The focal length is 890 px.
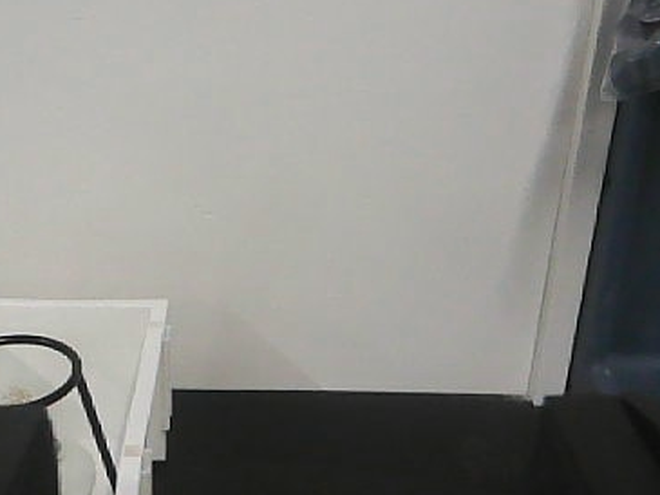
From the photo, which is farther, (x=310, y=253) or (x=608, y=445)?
(x=310, y=253)

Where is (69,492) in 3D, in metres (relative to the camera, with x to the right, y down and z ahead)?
(-0.156, 0.148, 0.536)

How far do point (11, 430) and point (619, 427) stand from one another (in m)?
0.069

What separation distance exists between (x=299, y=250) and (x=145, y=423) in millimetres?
226

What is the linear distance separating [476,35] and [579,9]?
0.073 m

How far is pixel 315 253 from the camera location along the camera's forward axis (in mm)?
686

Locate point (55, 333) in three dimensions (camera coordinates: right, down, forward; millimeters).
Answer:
(-191, 60, 615)

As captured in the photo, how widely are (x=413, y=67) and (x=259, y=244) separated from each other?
6.92 inches

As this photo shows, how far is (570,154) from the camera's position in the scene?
664 mm

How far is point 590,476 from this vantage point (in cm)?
9.6

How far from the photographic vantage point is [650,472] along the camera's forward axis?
0.097m

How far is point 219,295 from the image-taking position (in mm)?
695

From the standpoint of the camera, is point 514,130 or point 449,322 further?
point 449,322

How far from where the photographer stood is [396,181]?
26.22 inches

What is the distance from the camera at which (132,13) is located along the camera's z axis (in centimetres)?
60.4

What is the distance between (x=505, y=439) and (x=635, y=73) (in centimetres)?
29.5

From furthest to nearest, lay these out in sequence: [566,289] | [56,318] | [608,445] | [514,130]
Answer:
1. [566,289]
2. [514,130]
3. [56,318]
4. [608,445]

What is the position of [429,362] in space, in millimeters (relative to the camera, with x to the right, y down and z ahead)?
(81, 94, 732)

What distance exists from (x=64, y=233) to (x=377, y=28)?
0.912ft

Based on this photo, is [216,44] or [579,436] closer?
[579,436]

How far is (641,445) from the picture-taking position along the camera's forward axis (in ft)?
0.332

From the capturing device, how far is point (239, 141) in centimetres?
64.6

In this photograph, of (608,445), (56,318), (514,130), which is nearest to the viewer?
(608,445)
